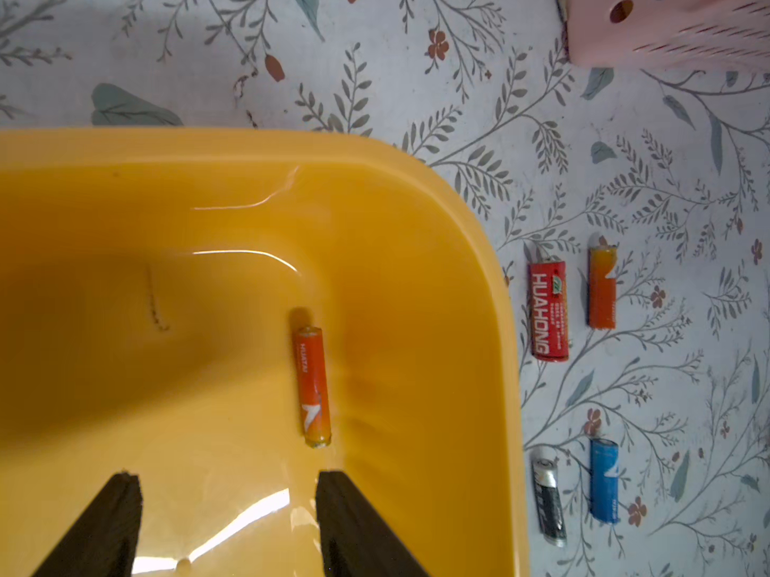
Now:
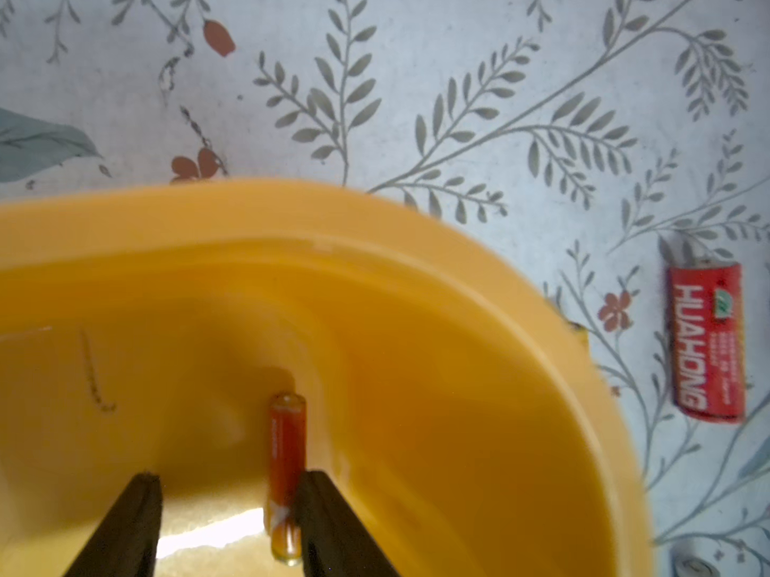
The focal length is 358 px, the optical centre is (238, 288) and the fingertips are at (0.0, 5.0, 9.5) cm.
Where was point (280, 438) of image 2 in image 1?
[306, 357]
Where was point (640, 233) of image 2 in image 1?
[514, 240]
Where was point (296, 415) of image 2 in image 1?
[314, 341]
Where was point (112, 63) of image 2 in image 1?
[202, 71]
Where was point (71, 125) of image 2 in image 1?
[169, 109]
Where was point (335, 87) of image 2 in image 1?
[345, 115]
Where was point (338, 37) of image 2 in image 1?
[348, 83]
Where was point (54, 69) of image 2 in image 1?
[161, 67]
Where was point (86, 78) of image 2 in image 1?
[183, 78]
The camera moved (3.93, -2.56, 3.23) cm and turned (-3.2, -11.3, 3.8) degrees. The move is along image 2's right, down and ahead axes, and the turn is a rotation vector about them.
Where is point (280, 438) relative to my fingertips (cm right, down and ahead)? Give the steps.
Same point in image 1: (306, 357)
Lens distortion: small
Without the rotation = (306, 357) rotated by (3.2, 11.3, -3.8) degrees = (386, 333)
Parallax in x = 386 − 280 = 106 px
Pixels from centre = 386 − 238 = 148 px
Depth = (focal length × move right − pixels from centre × move ahead) ÷ parallax = (358 × 3.93 − 148 × 3.23) ÷ 106 = (1406.94 − 478.04) ÷ 106 = 928.9 ÷ 106 = 8.8 cm
Right of the camera ≈ 1.0 cm
Down from the camera ≈ 3.5 cm
From the fingertips = (right, down, depth) − fingertips = (1.0, 3.5, 8.8) − (0.0, 5.0, 9.5) = (1.0, -1.5, -0.7) cm
Between the fingers? maybe
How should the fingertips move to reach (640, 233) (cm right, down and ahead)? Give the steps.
Same point in image 1: (514, 240)
Lens distortion: small
Without the rotation = (514, 240) rotated by (3.2, 11.3, -3.8) degrees = (648, 182)
Parallax in y = 182 − 233 = -51 px
Pixels from centre = 182 − 288 = -106 px
Depth = (focal length × move down − pixels from centre × move ahead) ÷ parallax = (358 × (-2.56) − (-106) × 3.23) ÷ (-51) = (-916.48 − (-342.38)) ÷ (-51) = -574.1 ÷ (-51) = 11.3 cm
Right of the camera ≈ 12.8 cm
Down from the camera ≈ -1.6 cm
From the fingertips = (right, down, depth) − fingertips = (12.8, -1.6, 11.3) − (0.0, 5.0, 9.5) = (12.8, -6.6, 1.8) cm
Between the fingers? no
